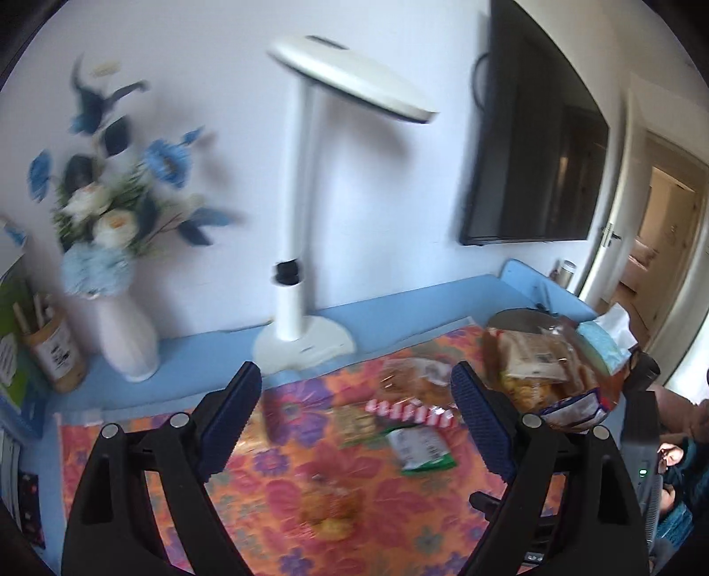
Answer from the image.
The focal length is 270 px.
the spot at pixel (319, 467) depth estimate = 10.2 in
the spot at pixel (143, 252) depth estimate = 10.2 in
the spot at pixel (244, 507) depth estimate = 7.9 in
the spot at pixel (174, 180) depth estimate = 8.9 in
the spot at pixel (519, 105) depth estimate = 13.7 in
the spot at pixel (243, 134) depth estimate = 11.8 in
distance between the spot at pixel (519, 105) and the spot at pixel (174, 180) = 22.0 in
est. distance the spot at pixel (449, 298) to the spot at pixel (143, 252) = 23.5 in
